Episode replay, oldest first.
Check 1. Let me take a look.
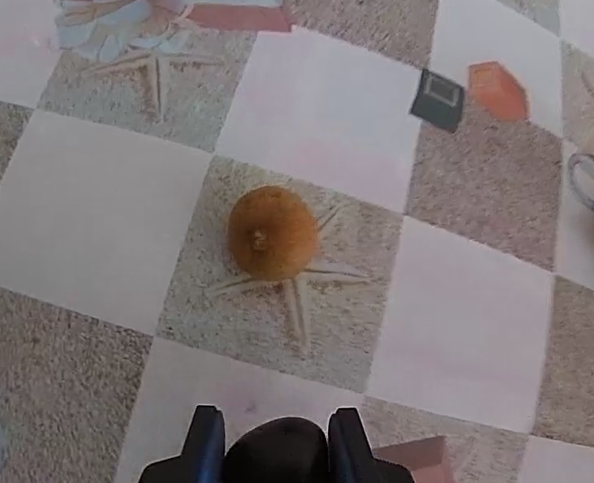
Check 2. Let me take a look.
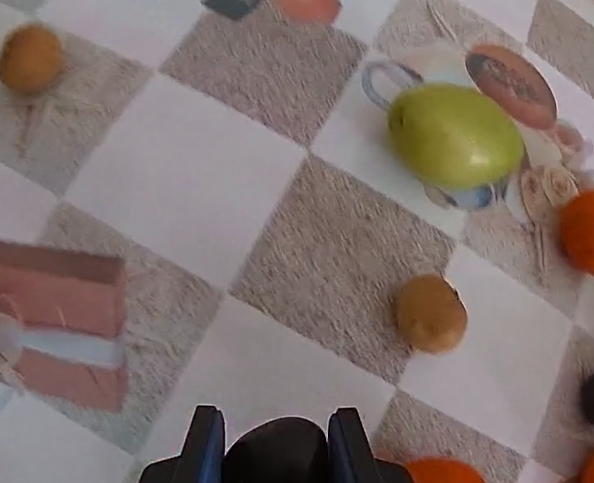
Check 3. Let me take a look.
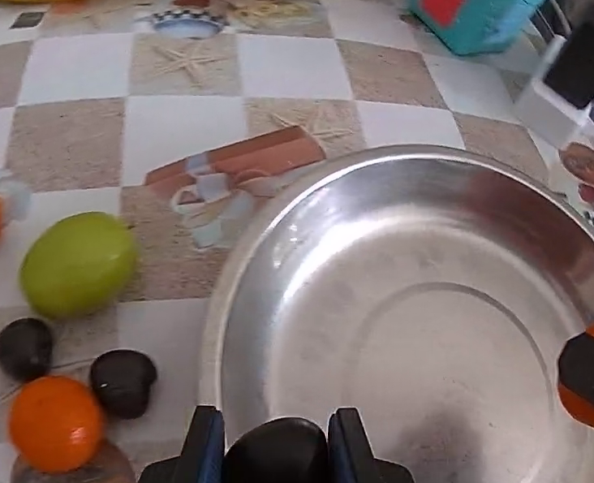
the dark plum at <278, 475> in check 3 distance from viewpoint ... 10.4 cm
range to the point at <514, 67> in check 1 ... 19.6 cm
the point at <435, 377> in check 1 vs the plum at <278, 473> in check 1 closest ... The plum at <278, 473> in check 1
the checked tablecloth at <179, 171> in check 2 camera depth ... 17.0 cm
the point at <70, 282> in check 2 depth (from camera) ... 15.1 cm
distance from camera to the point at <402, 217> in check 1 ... 16.7 cm
